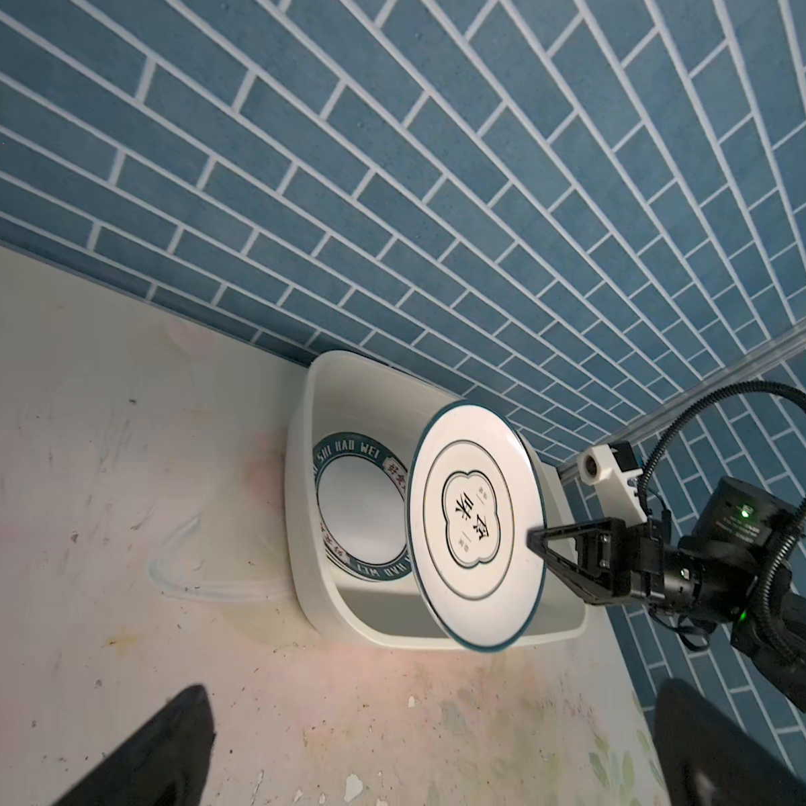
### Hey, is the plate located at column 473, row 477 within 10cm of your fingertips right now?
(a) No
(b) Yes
(a)

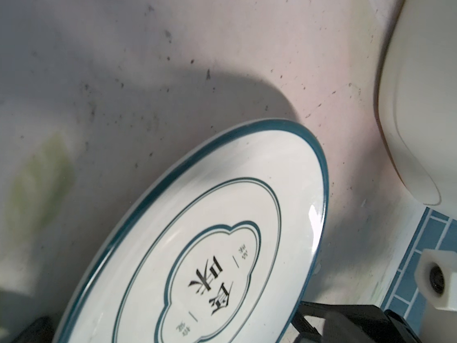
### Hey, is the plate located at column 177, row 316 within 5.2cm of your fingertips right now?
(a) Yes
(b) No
(a)

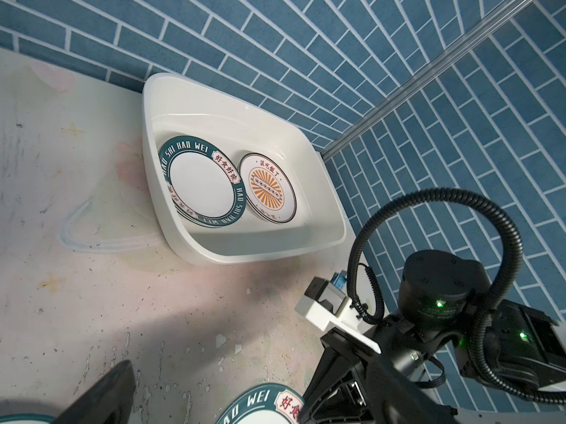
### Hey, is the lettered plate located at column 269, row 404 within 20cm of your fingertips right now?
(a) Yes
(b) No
(b)

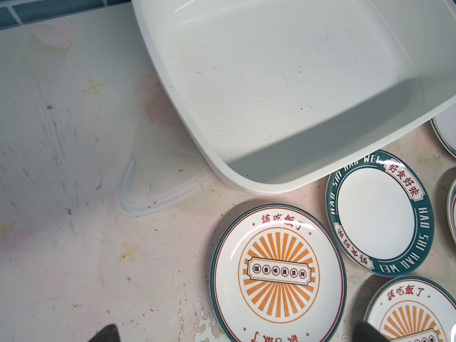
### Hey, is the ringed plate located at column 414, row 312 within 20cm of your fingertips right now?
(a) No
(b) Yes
(a)

